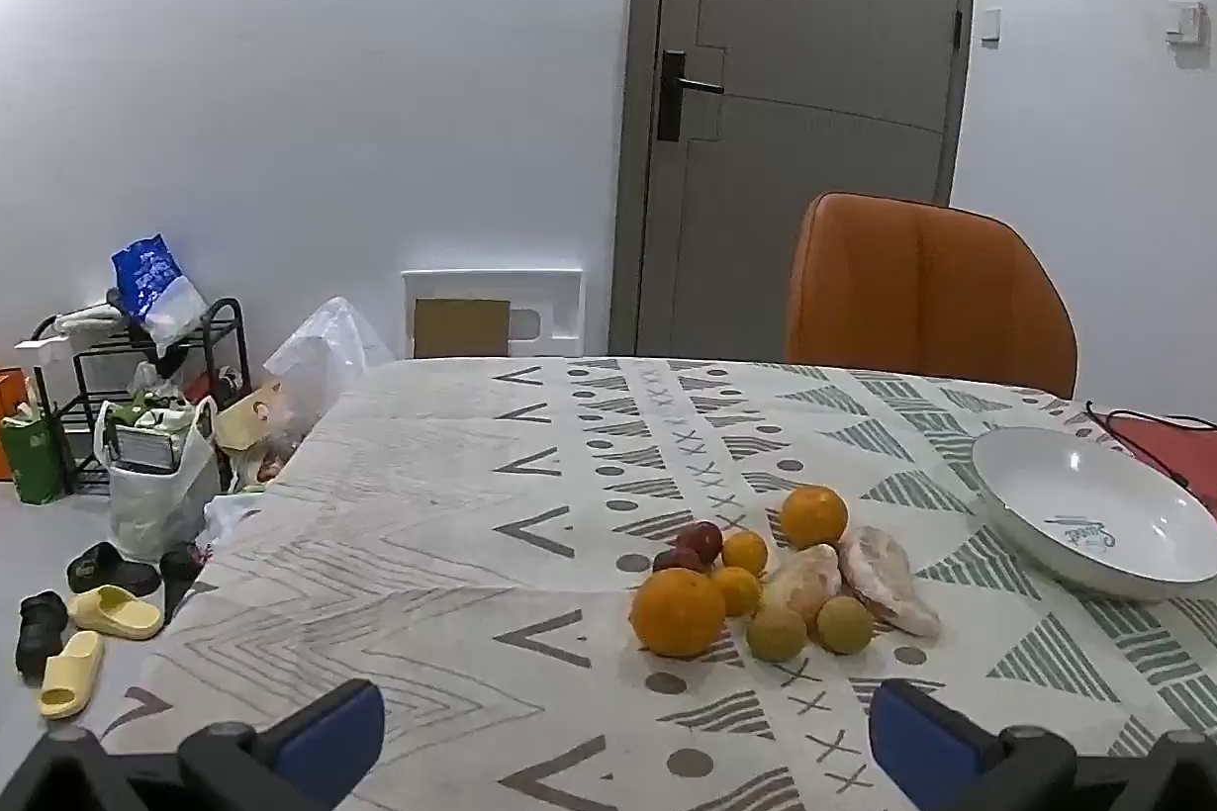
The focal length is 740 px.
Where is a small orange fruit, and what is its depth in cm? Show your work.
Position in the image: (679, 611)
Endpoints: (645, 646), (711, 580)
Apparent span = sqrt((711 - 645)^2 + (646 - 580)^2) = 93 px
Real span ≈ 4.1 cm
Distance = focal length * real span / apparent span = 740 * 4.1 / 93 = 32.6 cm
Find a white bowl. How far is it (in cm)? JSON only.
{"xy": [1085, 508], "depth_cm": 46.9}
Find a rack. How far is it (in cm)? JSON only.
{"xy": [80, 473], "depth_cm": 171.5}
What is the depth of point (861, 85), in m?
1.553
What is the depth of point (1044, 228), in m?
1.327
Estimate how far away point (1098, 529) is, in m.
0.446
